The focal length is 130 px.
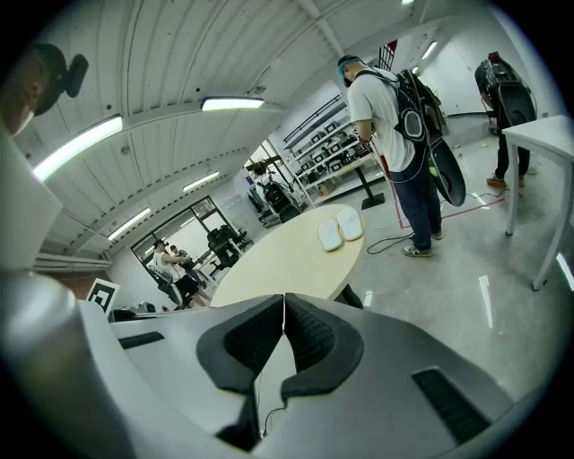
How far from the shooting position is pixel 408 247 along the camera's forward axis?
0.93 metres

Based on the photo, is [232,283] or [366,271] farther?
[366,271]

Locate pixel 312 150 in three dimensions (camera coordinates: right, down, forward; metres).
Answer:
(0.723, -1.935, 3.072)

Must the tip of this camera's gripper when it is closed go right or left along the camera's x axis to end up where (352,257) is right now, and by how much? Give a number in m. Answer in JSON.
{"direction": "right", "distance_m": 0.218}

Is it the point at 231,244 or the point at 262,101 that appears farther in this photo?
the point at 231,244

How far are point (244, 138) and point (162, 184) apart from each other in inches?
103.73

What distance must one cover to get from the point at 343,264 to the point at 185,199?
5650 mm

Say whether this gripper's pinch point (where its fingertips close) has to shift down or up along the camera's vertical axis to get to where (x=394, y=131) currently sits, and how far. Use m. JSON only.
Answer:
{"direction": "up", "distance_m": 0.594}

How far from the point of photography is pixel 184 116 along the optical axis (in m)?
1.50

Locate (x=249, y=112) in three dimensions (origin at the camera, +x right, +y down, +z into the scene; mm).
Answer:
(-777, -2666, 2531)

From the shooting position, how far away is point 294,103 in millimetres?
2825

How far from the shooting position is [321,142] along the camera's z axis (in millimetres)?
2726

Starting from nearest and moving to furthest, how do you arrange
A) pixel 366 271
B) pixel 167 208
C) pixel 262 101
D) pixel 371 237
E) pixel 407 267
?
pixel 407 267 → pixel 366 271 → pixel 371 237 → pixel 262 101 → pixel 167 208

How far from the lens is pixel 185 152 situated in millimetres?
2371

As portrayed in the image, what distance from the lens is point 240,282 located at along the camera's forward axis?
0.74m

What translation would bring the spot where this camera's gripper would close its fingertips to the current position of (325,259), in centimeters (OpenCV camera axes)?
(15.6, 6.1, 36.2)

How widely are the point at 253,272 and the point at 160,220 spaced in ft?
16.41

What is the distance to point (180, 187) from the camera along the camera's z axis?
3580mm

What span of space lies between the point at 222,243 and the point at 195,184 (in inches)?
80.10

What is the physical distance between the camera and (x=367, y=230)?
5.294 ft

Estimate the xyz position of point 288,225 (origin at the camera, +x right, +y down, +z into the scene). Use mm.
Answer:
(40, -20, 1127)

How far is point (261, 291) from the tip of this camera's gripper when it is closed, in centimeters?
49.1

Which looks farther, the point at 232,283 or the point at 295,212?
the point at 295,212

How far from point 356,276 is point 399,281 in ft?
1.31

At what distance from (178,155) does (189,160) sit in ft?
1.75

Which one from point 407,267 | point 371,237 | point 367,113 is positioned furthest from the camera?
point 371,237

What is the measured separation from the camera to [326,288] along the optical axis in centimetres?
35.3
